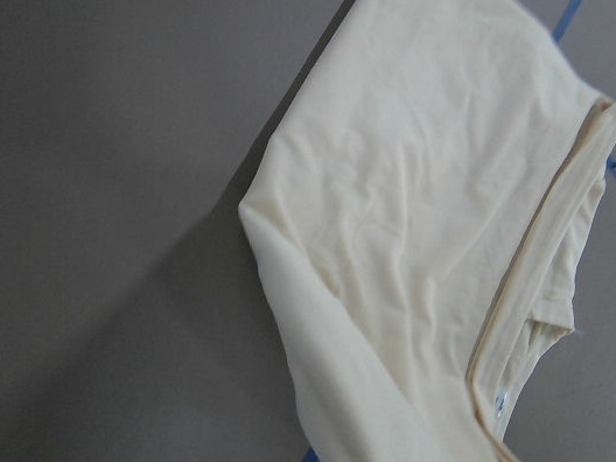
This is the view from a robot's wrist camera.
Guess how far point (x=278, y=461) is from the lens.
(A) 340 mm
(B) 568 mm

(A) 340 mm

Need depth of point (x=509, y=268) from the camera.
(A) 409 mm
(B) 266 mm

(A) 409 mm

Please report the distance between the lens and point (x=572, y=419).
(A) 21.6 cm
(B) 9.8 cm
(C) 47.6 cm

(C) 47.6 cm

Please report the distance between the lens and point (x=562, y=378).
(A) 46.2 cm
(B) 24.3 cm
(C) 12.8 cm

(A) 46.2 cm

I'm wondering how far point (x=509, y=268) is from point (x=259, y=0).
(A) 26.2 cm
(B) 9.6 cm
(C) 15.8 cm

(A) 26.2 cm

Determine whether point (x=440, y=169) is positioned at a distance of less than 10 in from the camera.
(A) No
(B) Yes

(A) No

